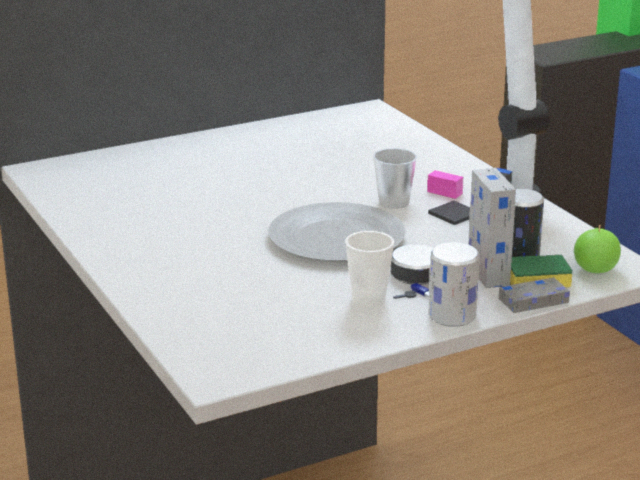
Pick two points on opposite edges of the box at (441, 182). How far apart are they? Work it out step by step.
True span ~ 6.7 cm
Edges: (427, 179), (462, 188)
Span in pixels = sqrt((462 - 427)**2 + (188 - 179)**2) = 36 px
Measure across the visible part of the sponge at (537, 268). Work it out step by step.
True span ~ 9.7 cm
Edges: (511, 268), (572, 270)
Span in pixels = sqrt((572 - 511)**2 + (270 - 268)**2) = 61 px
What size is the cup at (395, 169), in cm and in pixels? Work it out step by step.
True span ~ 11.3 cm
Edges: (395, 148), (395, 208)
Span in pixels = 208 - 148 = 60 px
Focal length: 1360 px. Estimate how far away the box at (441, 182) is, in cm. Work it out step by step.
Depth = focal length * true span / span in pixels = 1360 * 6.7 / 36 = 253.1 cm
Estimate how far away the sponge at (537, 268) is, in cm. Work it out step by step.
Depth = focal length * true span / span in pixels = 1360 * 9.7 / 61 = 216.3 cm
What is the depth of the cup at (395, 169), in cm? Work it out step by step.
Depth = focal length * true span / span in pixels = 1360 * 11.3 / 60 = 256.1 cm
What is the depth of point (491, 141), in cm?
526.8
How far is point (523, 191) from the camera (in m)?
2.222
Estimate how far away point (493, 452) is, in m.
3.357
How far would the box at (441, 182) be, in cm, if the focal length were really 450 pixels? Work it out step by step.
Depth = focal length * true span / span in pixels = 450 * 6.7 / 36 = 83.8 cm
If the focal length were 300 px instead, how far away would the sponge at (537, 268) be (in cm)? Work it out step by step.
Depth = focal length * true span / span in pixels = 300 * 9.7 / 61 = 47.7 cm
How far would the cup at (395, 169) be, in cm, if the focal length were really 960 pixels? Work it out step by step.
Depth = focal length * true span / span in pixels = 960 * 11.3 / 60 = 180.8 cm
